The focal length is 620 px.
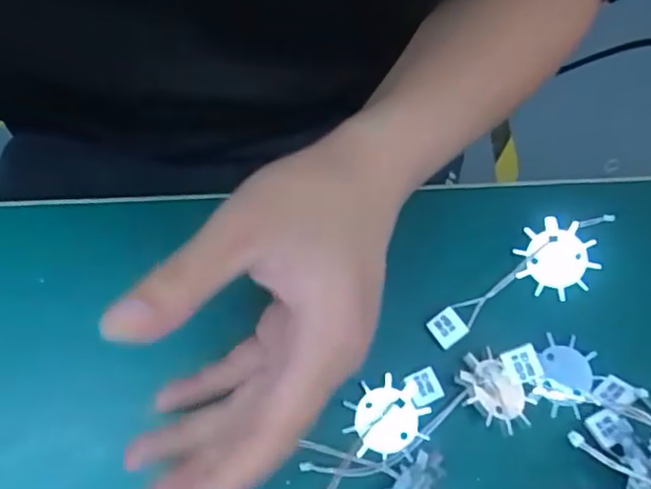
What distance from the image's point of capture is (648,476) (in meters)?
0.272

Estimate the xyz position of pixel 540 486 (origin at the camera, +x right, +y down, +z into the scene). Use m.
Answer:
(0.105, 0.118, 0.302)

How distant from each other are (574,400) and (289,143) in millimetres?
255

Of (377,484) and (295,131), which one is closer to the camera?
(377,484)

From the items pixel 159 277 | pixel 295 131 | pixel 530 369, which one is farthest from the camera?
pixel 295 131

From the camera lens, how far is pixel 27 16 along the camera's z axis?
0.414 m

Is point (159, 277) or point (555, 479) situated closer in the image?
point (159, 277)

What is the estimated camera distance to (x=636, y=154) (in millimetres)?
488

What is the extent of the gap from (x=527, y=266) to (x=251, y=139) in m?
0.222

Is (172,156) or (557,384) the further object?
(172,156)

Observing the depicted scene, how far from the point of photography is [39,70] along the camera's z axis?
1.397 ft

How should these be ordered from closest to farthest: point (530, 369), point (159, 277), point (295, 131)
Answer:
point (159, 277), point (530, 369), point (295, 131)

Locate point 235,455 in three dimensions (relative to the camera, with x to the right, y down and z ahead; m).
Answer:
(-0.032, 0.075, 0.219)

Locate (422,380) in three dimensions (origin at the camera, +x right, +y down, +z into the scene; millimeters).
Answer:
(47, 66, 303)

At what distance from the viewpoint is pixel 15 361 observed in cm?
30.0

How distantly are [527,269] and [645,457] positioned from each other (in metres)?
0.100

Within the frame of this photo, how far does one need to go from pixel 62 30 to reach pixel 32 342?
8.94 inches

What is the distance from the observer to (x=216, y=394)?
26.9 cm

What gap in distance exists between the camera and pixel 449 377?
29.8 centimetres

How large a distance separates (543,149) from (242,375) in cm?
38.5

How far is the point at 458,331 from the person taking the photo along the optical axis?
0.303 metres

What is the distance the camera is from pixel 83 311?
1.015 feet

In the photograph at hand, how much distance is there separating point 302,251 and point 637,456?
0.182 metres
